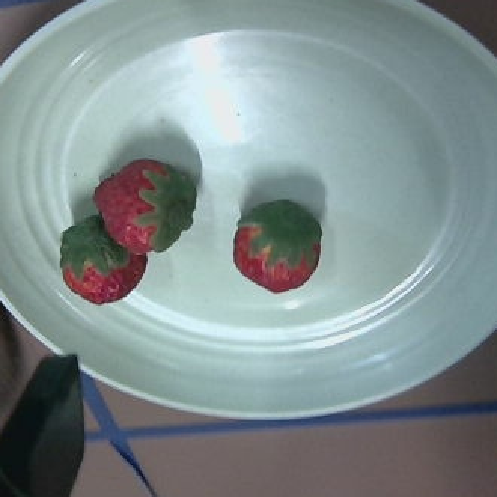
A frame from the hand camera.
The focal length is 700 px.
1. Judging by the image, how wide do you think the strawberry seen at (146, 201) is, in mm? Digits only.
31
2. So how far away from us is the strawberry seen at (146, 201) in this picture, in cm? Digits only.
22.4
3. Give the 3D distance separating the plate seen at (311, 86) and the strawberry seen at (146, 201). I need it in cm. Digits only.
6.3
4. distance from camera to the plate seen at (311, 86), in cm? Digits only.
21.7
